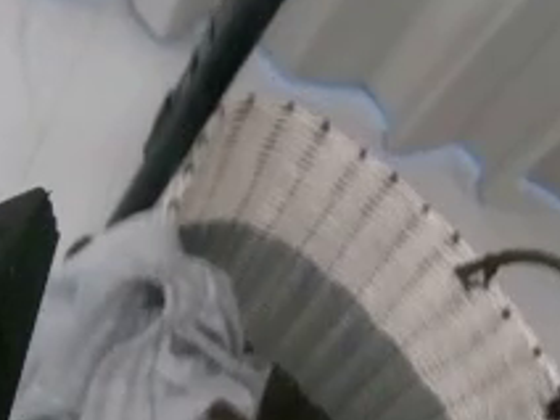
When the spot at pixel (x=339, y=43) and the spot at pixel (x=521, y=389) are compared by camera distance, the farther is the spot at pixel (x=339, y=43).
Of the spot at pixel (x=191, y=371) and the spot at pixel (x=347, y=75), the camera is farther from the spot at pixel (x=347, y=75).
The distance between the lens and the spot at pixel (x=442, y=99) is 1.33 m.
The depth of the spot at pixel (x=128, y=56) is 1.29 m.
